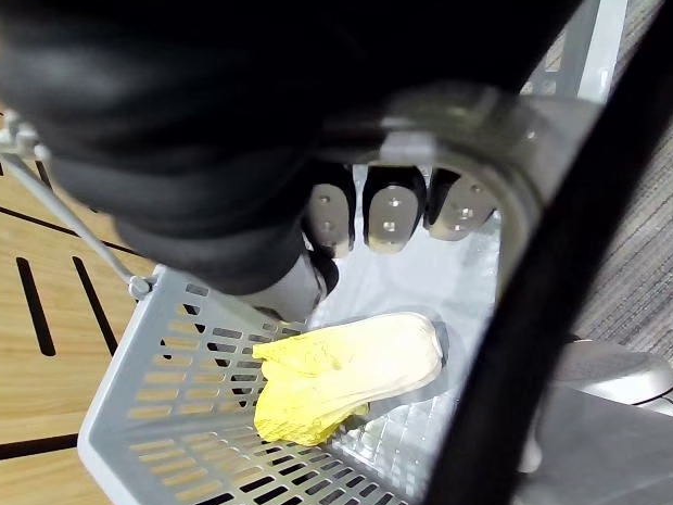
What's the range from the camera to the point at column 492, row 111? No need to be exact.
around 0.06 m
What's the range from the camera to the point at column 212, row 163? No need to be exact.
around 0.06 m
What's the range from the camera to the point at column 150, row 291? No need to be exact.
around 0.27 m
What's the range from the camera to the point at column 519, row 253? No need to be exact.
around 0.08 m
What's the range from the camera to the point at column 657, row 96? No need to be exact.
around 0.09 m
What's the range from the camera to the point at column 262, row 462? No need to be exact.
around 0.28 m
